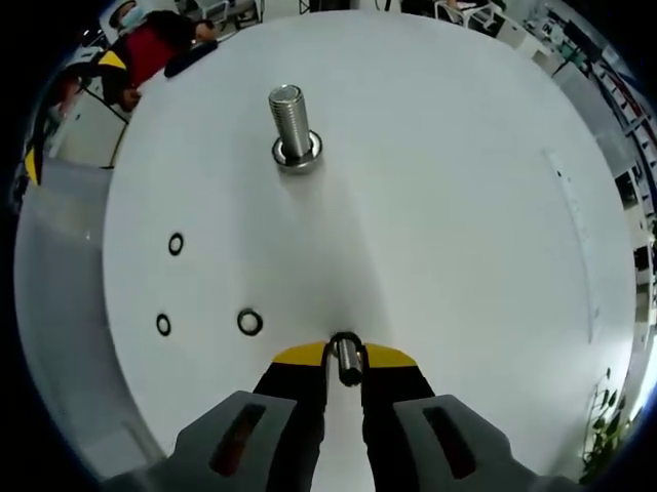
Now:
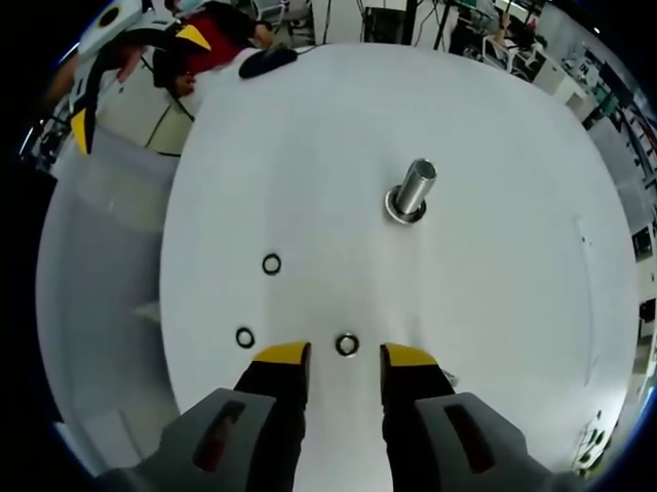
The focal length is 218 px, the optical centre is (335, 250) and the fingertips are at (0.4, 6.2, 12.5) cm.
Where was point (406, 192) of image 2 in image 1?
[284, 131]
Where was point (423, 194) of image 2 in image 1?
[303, 126]
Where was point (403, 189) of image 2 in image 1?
[281, 129]
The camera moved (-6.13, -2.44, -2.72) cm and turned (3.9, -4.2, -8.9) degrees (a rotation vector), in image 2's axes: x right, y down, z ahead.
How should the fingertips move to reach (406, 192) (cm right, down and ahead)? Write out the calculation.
Match in image 1: (284, 131)
Lens distortion: too large to triangulate
Estimated depth ≈ 14.7 cm
Right of the camera ≈ 5.1 cm
Down from the camera ≈ -4.2 cm
Offset = (right, down, depth) - fingertips = (5.1, -4.2, 14.7) - (0.4, 6.2, 12.5) = (4.7, -10.4, 2.2) cm
Is that point where the fingertips would close? no
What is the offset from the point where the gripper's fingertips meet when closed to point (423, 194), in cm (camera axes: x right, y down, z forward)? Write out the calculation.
Match in image 1: (303, 126)
Lens distortion: too large to triangulate
Estimated depth ≈ 14.1 cm
Right of the camera ≈ 6.2 cm
Down from the camera ≈ -4.0 cm
Offset = (right, down, depth) - fingertips = (6.2, -4.0, 14.1) - (0.4, 6.2, 12.5) = (5.8, -10.2, 1.6) cm
Is that point where the fingertips would close? no
